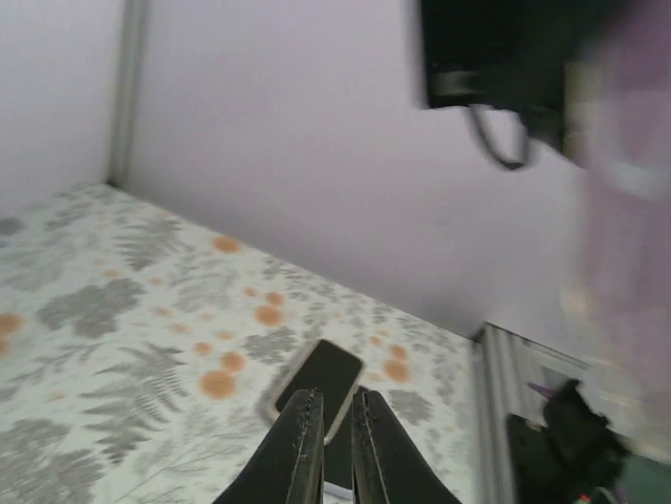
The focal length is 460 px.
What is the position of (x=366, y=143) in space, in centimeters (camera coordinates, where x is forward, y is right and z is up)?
(72.0, 4.9, 17.2)

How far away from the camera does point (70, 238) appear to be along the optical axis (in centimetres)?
63.9

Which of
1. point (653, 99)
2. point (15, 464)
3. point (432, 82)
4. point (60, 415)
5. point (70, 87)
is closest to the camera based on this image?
point (653, 99)

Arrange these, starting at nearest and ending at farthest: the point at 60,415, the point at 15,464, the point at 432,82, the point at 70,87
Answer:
the point at 432,82
the point at 15,464
the point at 60,415
the point at 70,87

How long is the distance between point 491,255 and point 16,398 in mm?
671

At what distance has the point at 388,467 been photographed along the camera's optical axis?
6.1 cm

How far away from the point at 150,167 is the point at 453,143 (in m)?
0.53

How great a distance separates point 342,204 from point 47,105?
0.46 meters

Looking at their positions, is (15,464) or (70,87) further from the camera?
(70,87)

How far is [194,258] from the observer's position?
27.41 inches

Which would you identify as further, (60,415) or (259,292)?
(259,292)

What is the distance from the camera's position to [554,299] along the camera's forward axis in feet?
2.54

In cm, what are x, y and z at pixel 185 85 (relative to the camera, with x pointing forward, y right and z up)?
(73.6, -24.6, 27.1)

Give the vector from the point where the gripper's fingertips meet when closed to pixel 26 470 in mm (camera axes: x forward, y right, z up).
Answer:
(284, -263, -151)

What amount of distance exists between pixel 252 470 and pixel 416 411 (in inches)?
22.50

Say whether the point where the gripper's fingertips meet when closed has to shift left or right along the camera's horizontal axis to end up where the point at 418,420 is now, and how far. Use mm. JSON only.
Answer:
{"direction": "right", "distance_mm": 105}

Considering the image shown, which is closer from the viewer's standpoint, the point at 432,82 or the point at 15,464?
the point at 432,82

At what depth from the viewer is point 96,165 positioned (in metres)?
0.78

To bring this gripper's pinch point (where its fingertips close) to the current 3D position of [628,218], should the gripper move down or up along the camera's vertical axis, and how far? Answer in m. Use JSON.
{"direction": "up", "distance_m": 0.041}

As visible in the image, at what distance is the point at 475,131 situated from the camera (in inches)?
26.75

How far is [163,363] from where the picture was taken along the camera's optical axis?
1.697ft

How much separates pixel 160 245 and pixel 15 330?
243 mm

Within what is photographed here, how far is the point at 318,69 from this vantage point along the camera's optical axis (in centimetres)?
68.5

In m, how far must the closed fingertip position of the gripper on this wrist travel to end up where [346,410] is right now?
0.46

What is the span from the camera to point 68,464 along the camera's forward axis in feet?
1.29

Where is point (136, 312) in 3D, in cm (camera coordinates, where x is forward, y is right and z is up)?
(56.7, -25.0, -7.6)

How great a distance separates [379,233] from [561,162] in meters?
0.30
